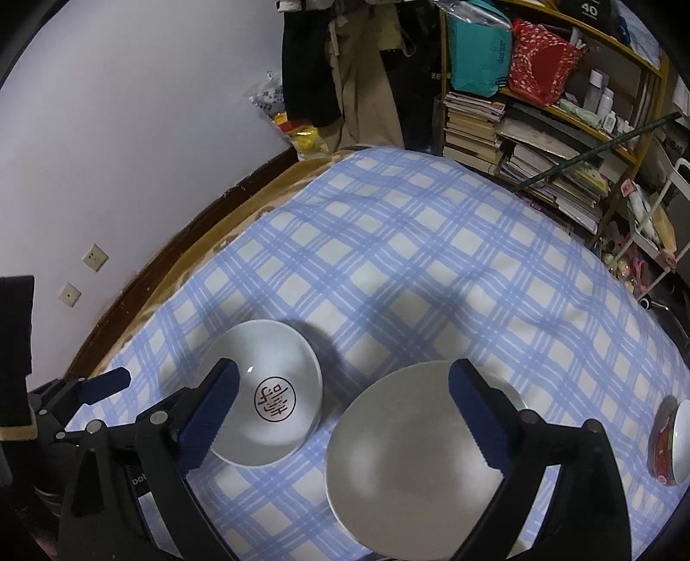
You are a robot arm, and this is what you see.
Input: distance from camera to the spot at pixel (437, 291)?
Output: It's about 9.5 in away.
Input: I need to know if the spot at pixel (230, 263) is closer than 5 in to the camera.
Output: No
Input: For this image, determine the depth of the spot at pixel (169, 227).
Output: The depth is 35.0 in.
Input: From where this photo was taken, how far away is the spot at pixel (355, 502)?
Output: Estimated at 5.0 in.
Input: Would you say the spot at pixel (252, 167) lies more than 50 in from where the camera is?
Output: No
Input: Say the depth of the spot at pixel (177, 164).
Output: I'd estimate 30.0 in.
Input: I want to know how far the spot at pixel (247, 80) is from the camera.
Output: The depth is 28.3 in.
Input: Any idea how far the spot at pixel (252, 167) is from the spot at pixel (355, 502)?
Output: It comes to 45.9 in.
